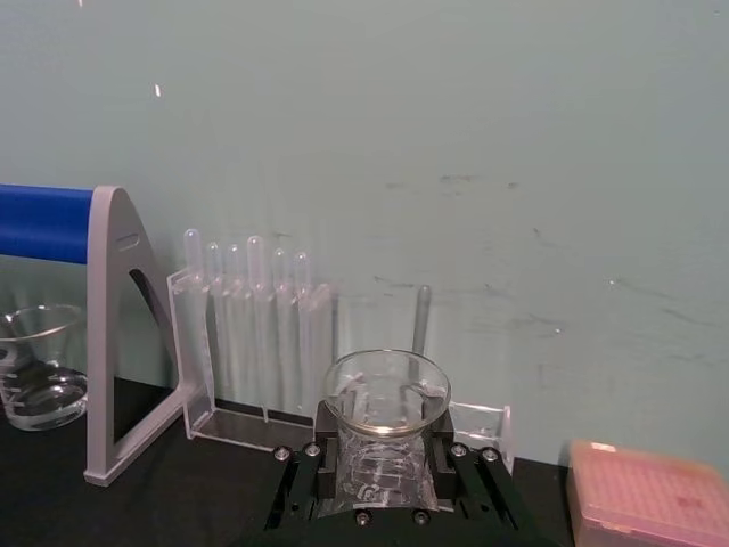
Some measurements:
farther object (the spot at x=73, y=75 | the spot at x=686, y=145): The spot at x=73, y=75.
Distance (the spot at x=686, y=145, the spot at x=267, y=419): 47.8 cm.
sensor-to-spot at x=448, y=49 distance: 36.9 cm.
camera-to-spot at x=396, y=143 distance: 40.3 cm.
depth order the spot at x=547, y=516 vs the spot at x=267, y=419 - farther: The spot at x=267, y=419.
